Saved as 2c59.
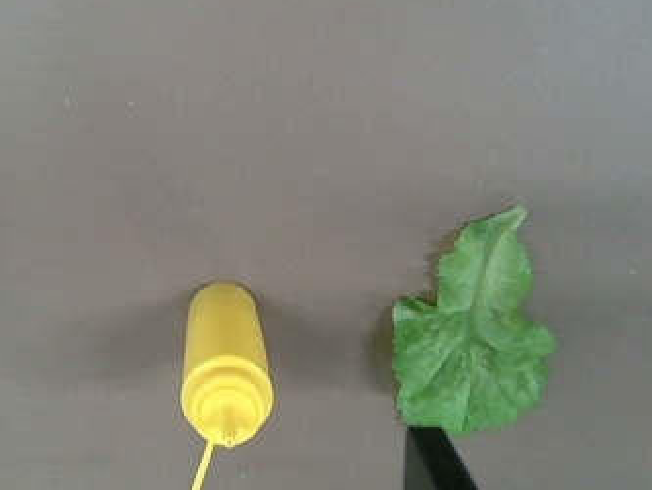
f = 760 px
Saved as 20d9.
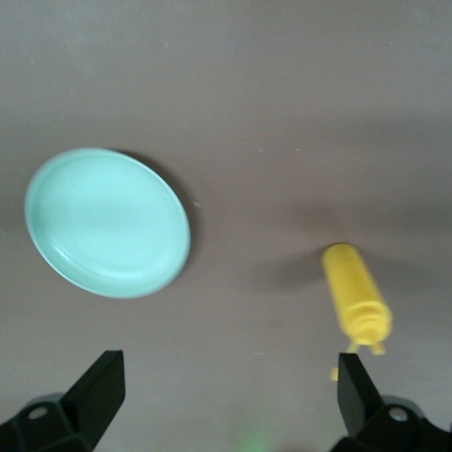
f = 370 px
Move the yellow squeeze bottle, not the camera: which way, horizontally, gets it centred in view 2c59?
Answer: right
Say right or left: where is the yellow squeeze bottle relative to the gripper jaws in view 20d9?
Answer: right
